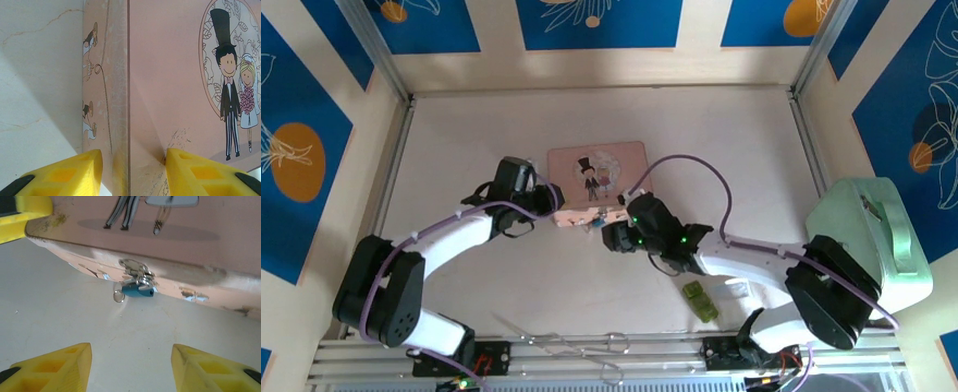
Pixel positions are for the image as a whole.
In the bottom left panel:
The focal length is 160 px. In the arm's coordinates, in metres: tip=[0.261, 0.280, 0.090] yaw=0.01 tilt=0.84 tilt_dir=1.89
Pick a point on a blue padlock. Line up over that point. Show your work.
Blue padlock: pixel (136, 291)
Where the gripper would land: (155, 350)
Error right in the image ≈ -0.010 m
Error up in the image ≈ 0.054 m
Image right, in the arm's axes = (cos(yaw), sin(yaw)) = (cos(0.01), sin(0.01)) = (1.000, 0.010)
Image up, in the arm's axes = (-sin(yaw), cos(yaw)) = (-0.010, 1.000)
Move = error right × image right + error up × image up = -0.010 × (1.000, 0.010) + 0.054 × (-0.010, 1.000) = (-0.011, 0.054) m
New position = tip + move = (0.261, 0.280) + (-0.011, 0.054) = (0.250, 0.334) m
Length of the move = √((-0.011)² + 0.054²) = 0.055 m
Lined up to begin with (within 0.02 m)? 0.055 ≥ 0.02, so no
